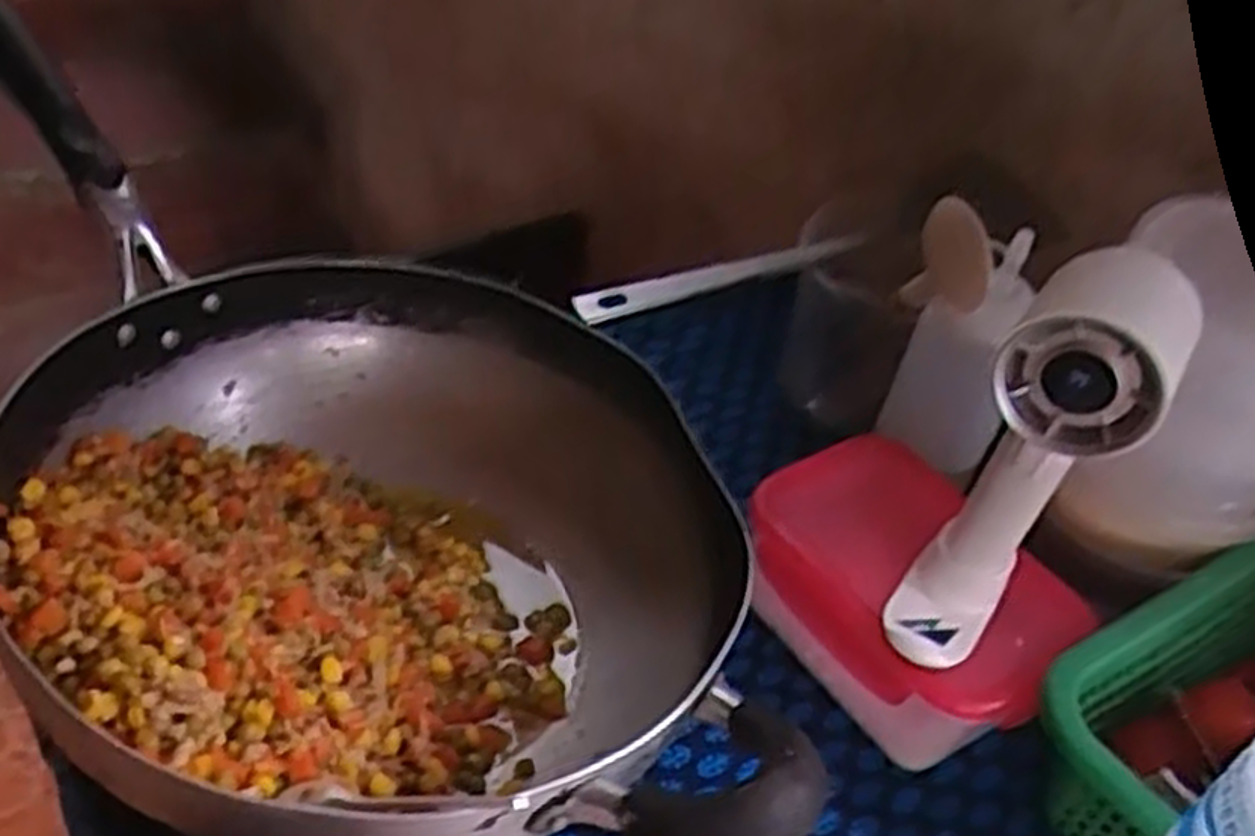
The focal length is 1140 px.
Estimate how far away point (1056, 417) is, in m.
0.428
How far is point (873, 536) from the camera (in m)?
0.518
